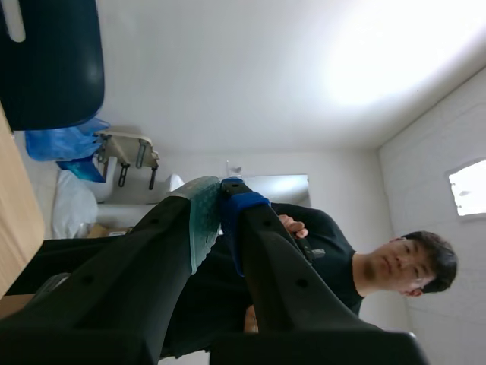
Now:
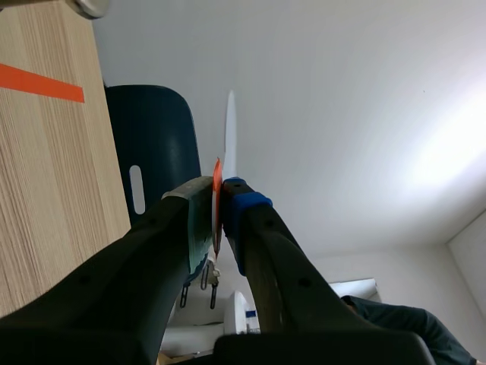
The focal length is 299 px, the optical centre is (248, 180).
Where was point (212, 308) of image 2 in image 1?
[150, 189]
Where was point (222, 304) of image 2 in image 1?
[160, 185]
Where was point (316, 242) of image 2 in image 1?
[256, 135]
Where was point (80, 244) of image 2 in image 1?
out of view
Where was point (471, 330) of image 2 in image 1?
[375, 222]
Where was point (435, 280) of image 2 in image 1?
[358, 181]
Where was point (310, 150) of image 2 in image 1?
[252, 24]
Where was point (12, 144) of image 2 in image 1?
out of view
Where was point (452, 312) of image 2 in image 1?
[365, 208]
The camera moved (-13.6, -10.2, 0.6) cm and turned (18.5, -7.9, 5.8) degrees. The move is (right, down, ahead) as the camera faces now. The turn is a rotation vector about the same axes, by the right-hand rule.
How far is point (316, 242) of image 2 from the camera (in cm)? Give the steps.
Same point in image 1: (256, 135)
Lens distortion: small
Corrected for the turn = (256, 135) rotated by (-18.5, 7.9, -5.8) degrees = (298, 230)
Parallax in x = 298 − 316 = -18 px
Pixels from centre = 298 − 248 = 50 px
Depth = (focal length × move right − pixels from centre × move ahead) ÷ parallax = (299 × (-13.6) − 50 × 0.6) ÷ (-18) = (-4066.4 − 30) ÷ (-18) = -4096.4 ÷ (-18) = 227.6 cm
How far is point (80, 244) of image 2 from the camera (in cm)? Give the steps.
Same point in image 1: out of view, so can't triangulate
Estimated depth ≈ 32.9 cm
